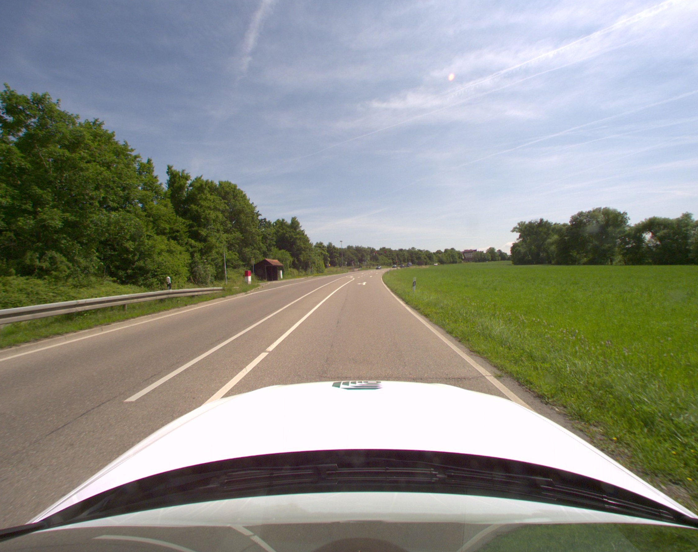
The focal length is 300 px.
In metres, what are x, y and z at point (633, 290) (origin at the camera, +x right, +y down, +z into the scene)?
(11.68, 0.59, 12.19)

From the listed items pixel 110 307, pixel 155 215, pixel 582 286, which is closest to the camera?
pixel 110 307

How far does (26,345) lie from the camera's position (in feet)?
20.5

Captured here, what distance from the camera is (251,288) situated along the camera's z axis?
22015mm

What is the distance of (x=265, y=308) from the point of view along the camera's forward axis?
11.8 metres

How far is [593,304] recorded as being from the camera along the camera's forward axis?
9.47 m

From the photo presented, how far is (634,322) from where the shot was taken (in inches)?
250

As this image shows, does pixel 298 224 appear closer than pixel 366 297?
No

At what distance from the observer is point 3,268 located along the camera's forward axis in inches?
499

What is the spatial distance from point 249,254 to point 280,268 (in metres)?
10.1

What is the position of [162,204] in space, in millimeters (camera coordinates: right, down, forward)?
(-15317, -5814, 24592)

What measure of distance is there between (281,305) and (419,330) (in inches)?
279

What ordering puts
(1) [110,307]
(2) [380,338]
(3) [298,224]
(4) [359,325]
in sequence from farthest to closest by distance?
1. (3) [298,224]
2. (1) [110,307]
3. (4) [359,325]
4. (2) [380,338]

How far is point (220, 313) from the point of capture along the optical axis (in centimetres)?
1050

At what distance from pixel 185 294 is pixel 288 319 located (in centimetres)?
692

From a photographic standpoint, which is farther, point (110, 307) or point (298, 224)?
point (298, 224)

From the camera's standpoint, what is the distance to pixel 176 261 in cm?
2265

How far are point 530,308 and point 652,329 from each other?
3403 mm

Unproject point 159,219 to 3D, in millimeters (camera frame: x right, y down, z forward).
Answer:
(-15054, -4410, 23757)

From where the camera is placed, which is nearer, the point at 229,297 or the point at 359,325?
the point at 359,325

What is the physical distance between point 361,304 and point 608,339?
8.36 metres

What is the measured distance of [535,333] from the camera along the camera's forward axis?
5585mm

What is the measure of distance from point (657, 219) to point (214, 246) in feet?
326
